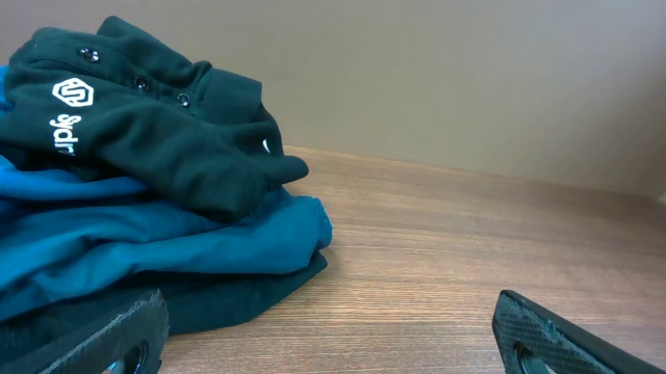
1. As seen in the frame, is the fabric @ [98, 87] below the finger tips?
No.
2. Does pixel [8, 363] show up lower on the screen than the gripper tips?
Yes.
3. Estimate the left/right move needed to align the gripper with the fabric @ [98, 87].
Left: 16.3 centimeters.
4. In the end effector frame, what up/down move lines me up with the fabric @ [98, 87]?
Up: 3.2 centimeters.
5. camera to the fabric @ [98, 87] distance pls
Roughly 23.3 centimeters.
